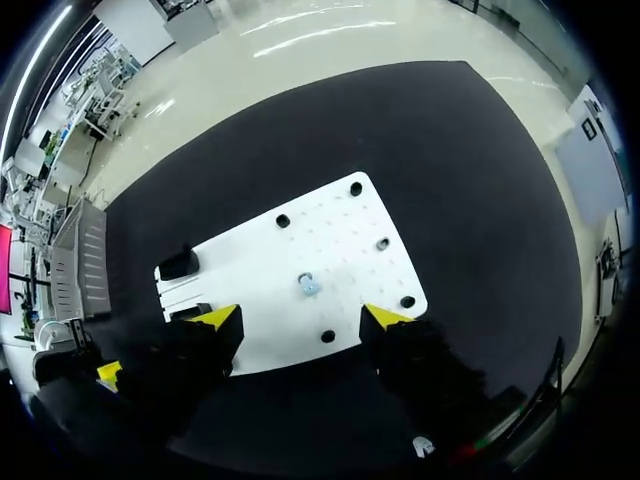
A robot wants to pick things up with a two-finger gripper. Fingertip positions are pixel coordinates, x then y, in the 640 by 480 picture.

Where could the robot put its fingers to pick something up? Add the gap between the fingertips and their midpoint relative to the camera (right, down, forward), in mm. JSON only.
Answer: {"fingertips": [[301, 299], [321, 270]], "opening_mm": 33, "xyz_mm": [3, 47, 190]}

